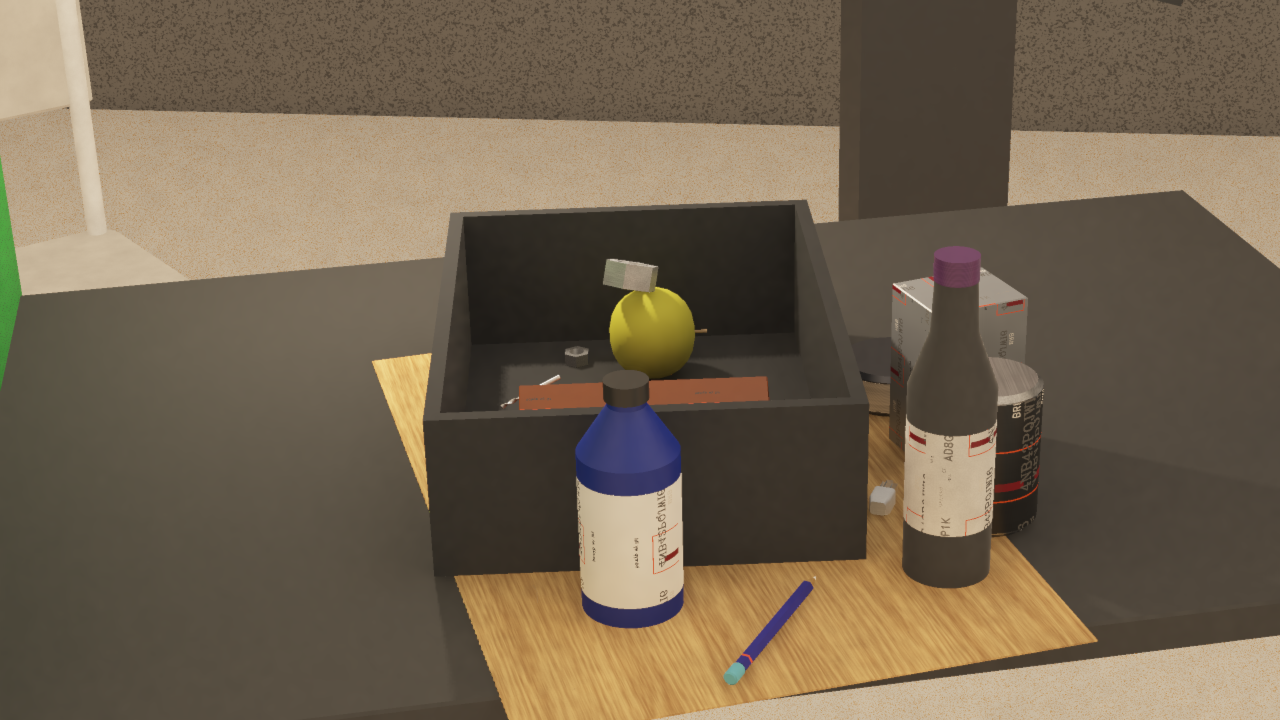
Give the depth of the bottle at (950, 435) relative to the camera. Report lengths in m. Roughly is fine.

1.4

Measure the straight-line distance from the spot at pixel (77, 91) to the bottle at (950, 435). Report lengths in m. Roughly is fine.

1.9

What's the z-distance of the spot at pixel (544, 653) from the camera (m)? Roughly is fine.

1.4

Kindly provide the distance between the nut at (630, 275) and the plug at (883, 498). Report lengths in m. Roughly is fine.

0.3

What is the true 3D distance from the spot at pixel (442, 523) to the spot at pixel (738, 714) (m)? Roughly is fine.

1.4

